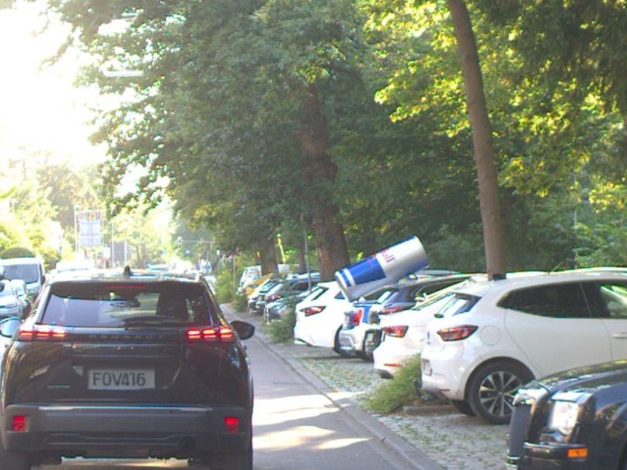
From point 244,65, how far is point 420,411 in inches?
1243

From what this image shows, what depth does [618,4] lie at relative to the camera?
28.6 meters

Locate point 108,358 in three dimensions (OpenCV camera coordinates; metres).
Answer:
(-1.32, 0.79, 17.14)

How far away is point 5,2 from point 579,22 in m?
30.6

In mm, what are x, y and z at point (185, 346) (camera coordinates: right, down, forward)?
(-838, 721, 17363)

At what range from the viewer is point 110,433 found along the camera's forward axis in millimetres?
17266

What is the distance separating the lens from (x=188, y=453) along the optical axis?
1817cm

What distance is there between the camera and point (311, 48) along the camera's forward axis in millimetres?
49895

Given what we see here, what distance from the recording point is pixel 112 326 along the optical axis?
17.4 m

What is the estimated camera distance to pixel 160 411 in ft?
56.5

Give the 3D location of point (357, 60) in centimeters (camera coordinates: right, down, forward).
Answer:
(100, -395, 6082)

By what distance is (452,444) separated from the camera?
22874 mm

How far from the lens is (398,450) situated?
22353mm

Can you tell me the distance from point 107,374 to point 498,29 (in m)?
18.3

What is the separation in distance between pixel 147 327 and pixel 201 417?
68 cm

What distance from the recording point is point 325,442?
23.8 meters
